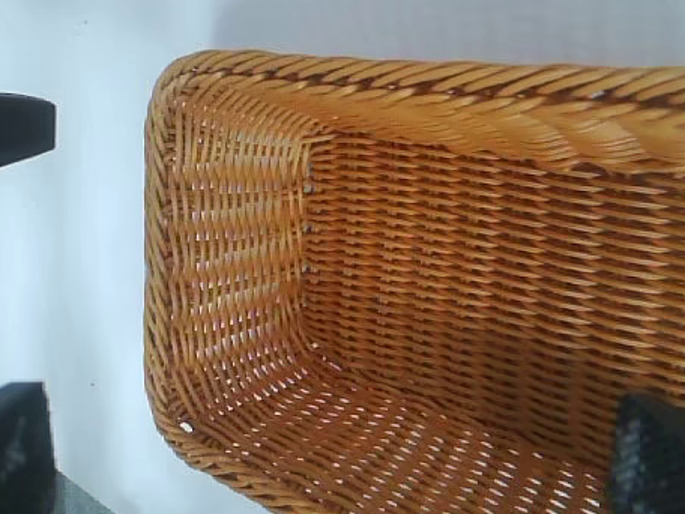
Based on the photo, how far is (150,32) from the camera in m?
0.460

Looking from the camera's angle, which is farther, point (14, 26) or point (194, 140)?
point (14, 26)

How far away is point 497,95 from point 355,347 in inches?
7.18

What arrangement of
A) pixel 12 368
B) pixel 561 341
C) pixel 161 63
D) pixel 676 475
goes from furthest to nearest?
pixel 12 368
pixel 161 63
pixel 561 341
pixel 676 475

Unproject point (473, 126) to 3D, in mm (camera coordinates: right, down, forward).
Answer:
(47, -47, 276)

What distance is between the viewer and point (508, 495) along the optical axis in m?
0.309

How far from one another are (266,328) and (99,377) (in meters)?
0.195

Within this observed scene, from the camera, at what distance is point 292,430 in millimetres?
360

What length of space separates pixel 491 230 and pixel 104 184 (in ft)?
0.937

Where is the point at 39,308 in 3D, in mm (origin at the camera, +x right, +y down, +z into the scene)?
(-225, 38, 574)

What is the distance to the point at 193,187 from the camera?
13.70 inches

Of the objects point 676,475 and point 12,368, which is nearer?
point 676,475

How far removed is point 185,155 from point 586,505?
219 millimetres

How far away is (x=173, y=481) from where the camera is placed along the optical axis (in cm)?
49.6

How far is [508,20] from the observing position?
0.321m

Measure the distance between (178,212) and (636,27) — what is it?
7.99 inches

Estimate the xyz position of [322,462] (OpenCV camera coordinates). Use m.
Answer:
(-0.009, 0.089, 0.336)

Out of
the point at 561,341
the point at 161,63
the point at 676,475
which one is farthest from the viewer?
the point at 161,63

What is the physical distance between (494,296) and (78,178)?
1.047 ft

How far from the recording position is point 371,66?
26.5 cm

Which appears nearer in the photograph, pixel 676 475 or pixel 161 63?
pixel 676 475

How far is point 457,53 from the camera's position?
33.7cm

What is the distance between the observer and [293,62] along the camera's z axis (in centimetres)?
28.8
